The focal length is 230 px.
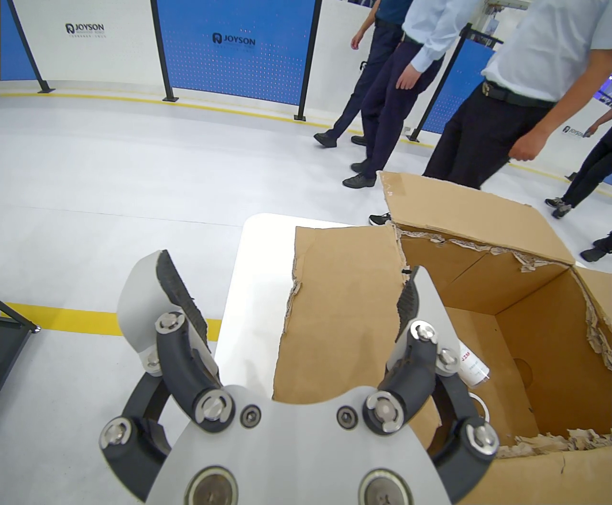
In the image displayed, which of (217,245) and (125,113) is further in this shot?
(125,113)

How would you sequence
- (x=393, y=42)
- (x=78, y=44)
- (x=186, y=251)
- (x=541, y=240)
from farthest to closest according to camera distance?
(x=78, y=44) → (x=393, y=42) → (x=186, y=251) → (x=541, y=240)

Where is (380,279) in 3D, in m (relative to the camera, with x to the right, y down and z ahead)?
(0.077, 0.019, 0.208)

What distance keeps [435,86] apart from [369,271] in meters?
3.14

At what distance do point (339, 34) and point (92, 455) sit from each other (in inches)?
126.88

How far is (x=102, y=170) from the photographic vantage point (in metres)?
1.44

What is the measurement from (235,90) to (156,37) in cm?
81.7

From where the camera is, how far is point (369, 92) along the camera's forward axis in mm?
1614

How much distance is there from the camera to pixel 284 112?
2532mm

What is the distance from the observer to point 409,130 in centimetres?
268.7

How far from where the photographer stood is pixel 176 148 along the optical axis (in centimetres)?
174.2

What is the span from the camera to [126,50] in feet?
6.48

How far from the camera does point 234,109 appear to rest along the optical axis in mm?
2419

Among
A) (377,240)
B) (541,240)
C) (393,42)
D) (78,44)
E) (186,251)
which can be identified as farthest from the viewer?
(78,44)

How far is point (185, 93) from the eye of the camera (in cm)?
231.1

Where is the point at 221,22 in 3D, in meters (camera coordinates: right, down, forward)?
(-0.678, -2.117, 1.906)

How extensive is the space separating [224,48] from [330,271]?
2.81m

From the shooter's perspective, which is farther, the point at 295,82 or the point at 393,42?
the point at 295,82

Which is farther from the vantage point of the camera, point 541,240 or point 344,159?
point 344,159

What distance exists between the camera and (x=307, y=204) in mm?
1597

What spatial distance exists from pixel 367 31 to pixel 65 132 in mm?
2756

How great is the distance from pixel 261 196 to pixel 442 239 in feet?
4.55

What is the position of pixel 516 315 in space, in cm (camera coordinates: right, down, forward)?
(37.8, 10.0, 37.0)
